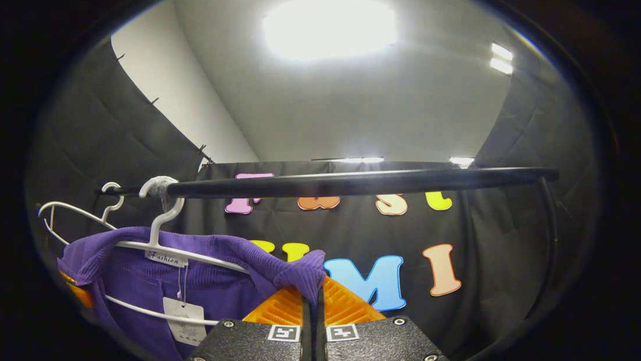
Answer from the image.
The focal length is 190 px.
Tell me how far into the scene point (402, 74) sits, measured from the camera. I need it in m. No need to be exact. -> Roughly 1.5 meters
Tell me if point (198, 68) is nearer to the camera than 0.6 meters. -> No
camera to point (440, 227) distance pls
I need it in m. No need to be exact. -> Roughly 0.8 meters
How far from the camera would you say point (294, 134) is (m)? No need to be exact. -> Roughly 2.6 meters
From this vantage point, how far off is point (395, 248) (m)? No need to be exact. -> Roughly 0.7 meters
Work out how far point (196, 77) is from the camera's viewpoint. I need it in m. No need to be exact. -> Roughly 1.5 meters
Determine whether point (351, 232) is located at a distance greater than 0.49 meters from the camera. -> Yes
